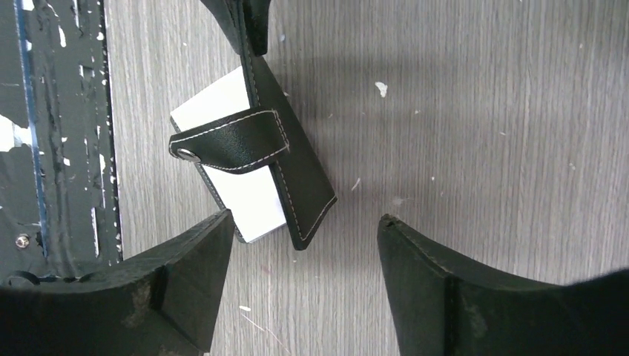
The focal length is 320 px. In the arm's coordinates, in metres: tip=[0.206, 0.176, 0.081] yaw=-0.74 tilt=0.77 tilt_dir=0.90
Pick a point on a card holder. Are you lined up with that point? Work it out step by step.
Card holder: pixel (241, 144)
Going straight down, the gripper lands at: (304, 220)
Offset right in the image ≈ -0.020 m
Offset up in the image ≈ 0.035 m
Image right, in the arm's axes = (cos(yaw), sin(yaw)) = (cos(-0.74), sin(-0.74)) = (0.738, -0.674)
Image up, in the arm's axes = (-sin(yaw), cos(yaw)) = (0.674, 0.738)
Move = offset right × image right + offset up × image up = -0.020 × (0.738, -0.674) + 0.035 × (0.674, 0.738) = (0.009, 0.039) m
New position = tip + move = (0.206, 0.176) + (0.009, 0.039) = (0.215, 0.215) m
Distance to move = √(0.009² + 0.039²) = 0.040 m
Lined up (within 0.02 m)? 0.040 ≥ 0.02, so no
